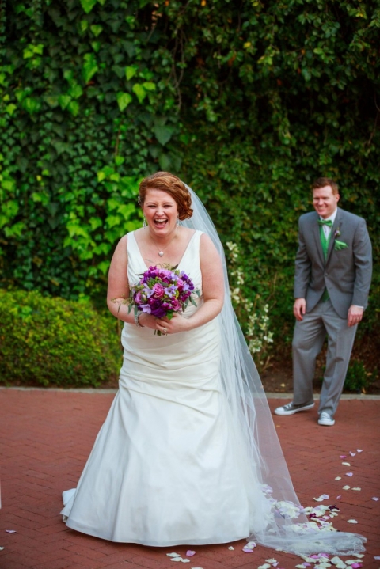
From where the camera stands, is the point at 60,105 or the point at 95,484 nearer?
the point at 95,484

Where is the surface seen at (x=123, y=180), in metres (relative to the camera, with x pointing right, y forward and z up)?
(-0.80, 8.51, 1.25)

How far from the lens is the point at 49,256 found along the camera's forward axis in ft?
28.8

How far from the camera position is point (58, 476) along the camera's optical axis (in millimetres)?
4914

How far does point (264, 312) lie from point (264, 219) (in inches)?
47.1

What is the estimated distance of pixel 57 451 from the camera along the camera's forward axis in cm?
546

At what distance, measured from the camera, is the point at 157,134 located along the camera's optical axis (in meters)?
8.43

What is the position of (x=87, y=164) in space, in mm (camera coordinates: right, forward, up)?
(-1249, 8672, 1466)

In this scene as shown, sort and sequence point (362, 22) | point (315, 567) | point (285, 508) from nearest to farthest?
point (315, 567) → point (285, 508) → point (362, 22)

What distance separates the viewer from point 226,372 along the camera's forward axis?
4324 millimetres

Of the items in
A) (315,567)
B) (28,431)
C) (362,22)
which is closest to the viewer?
(315,567)

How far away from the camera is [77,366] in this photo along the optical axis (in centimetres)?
745

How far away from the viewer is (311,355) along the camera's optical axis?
21.7 feet

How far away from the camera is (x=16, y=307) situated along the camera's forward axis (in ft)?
25.4

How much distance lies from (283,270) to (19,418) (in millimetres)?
4035

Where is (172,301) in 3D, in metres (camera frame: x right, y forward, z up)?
(-0.09, 3.68, -0.09)

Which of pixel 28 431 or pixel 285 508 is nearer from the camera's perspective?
pixel 285 508

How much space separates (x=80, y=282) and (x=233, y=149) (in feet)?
8.24

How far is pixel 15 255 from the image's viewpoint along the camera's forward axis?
8.93m

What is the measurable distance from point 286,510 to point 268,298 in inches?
193

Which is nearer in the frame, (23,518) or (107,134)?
(23,518)

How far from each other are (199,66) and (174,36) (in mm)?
546

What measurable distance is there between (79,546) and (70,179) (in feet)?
18.5
